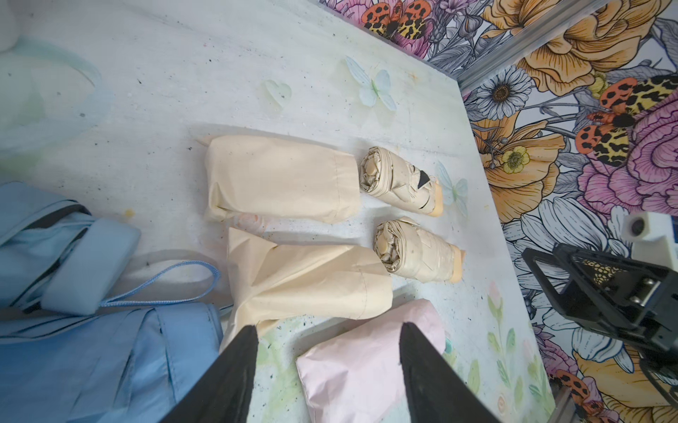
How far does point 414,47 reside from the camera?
1.792ft

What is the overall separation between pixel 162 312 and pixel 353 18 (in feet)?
1.712

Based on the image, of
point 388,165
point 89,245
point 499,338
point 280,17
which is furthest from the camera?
point 499,338

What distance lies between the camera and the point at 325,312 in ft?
0.690

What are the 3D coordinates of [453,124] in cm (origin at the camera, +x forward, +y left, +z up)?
(54.3, -27.8, 17.1)

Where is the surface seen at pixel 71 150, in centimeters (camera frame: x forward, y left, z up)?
(17.2, 19.0, 3.7)

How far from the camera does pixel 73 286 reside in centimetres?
13.1

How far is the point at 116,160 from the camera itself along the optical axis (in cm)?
18.6

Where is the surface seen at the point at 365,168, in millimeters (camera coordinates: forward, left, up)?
(313, -44, 45)

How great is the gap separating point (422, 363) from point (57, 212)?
0.197 meters

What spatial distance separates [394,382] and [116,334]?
22.5 cm

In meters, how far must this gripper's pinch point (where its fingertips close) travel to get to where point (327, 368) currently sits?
0.140

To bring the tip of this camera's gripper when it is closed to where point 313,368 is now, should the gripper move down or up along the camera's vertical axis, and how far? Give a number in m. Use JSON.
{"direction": "down", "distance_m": 0.083}

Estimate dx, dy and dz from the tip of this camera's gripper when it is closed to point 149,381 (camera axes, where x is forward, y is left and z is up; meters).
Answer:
(0.036, 0.101, -0.042)

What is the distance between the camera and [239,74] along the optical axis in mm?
267

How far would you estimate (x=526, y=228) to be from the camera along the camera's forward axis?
58.1 cm

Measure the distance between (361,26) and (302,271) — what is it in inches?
17.85

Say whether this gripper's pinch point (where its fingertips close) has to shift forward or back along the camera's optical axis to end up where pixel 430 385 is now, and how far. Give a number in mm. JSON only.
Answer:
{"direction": "back", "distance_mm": 25}

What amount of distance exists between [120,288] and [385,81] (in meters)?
0.450

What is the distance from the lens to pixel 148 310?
0.151m

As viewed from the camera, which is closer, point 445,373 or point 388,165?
point 445,373

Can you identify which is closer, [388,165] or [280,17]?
[388,165]

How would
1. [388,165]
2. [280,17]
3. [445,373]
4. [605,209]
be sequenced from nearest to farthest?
[445,373], [388,165], [280,17], [605,209]

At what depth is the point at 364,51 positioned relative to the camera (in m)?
0.420

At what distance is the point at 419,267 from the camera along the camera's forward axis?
0.284 metres

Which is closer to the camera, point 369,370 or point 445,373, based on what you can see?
point 445,373

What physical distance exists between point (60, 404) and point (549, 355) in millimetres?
803
